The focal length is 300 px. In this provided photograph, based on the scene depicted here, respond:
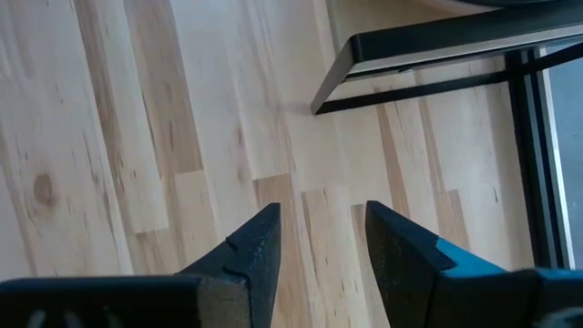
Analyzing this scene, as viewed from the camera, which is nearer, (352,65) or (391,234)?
(391,234)

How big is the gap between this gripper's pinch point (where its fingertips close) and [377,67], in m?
0.074

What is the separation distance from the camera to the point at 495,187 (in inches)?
12.02

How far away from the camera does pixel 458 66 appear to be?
297 mm

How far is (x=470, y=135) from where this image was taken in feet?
0.988

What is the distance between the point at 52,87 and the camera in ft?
0.907

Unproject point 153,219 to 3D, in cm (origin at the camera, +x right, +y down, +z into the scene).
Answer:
(-14.0, 5.4, 28.8)

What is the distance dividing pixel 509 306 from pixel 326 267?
270mm

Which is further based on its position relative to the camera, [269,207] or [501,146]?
[501,146]

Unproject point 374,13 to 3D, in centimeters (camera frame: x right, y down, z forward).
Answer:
(3.8, -7.3, 14.2)

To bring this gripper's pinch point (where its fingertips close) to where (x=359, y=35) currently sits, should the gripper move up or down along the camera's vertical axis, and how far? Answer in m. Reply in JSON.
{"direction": "up", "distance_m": 0.068}

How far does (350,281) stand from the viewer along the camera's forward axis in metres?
0.302

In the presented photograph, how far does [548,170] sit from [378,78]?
194 millimetres

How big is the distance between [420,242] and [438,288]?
14 mm

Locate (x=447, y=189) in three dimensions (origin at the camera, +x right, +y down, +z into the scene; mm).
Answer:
(156, 26, 303)

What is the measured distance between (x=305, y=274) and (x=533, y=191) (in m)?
0.248

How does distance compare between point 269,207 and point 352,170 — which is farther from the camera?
point 352,170

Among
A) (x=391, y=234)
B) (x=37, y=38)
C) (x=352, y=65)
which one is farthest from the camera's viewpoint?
(x=37, y=38)

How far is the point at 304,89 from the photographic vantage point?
290 mm

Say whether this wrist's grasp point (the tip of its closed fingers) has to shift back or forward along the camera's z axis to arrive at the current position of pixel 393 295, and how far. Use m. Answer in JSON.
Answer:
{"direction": "back", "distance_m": 0.028}

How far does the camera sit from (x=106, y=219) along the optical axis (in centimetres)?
28.5

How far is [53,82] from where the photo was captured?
0.906 ft

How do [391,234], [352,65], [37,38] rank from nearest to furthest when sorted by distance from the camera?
[391,234] → [352,65] → [37,38]

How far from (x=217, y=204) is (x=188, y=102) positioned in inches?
4.06

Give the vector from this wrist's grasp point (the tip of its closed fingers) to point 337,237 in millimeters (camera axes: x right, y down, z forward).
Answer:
(31, 56, 190)

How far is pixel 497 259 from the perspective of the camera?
12.17 inches

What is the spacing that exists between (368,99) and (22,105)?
0.331 meters
